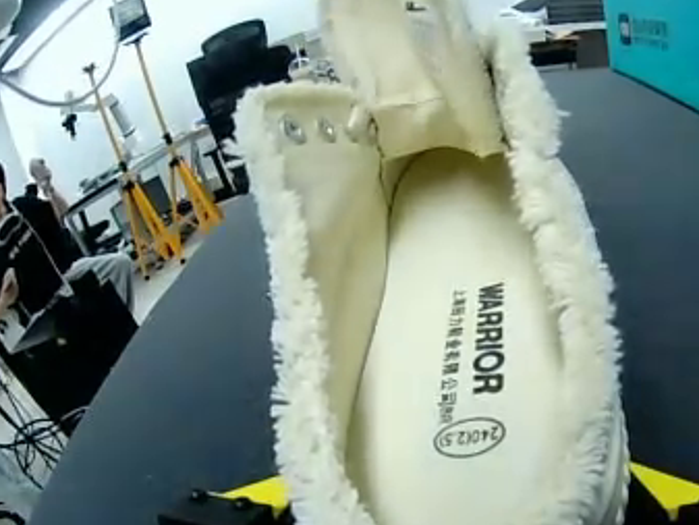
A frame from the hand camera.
> Check which of point (405, 322) and point (415, 399) is farther from the camera.
point (405, 322)
> What distance separates point (349, 73) from the camera?
15.9 cm
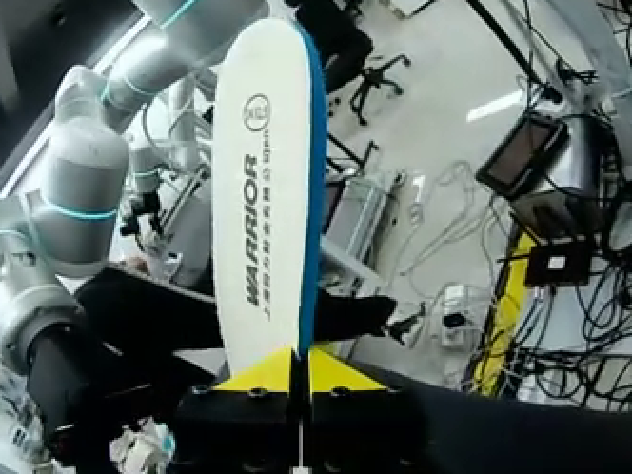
> Check which of point (604, 385) and point (296, 335) is farther from the camera.
point (604, 385)
> What distance separates point (103, 12) from the camera?
408.7 cm
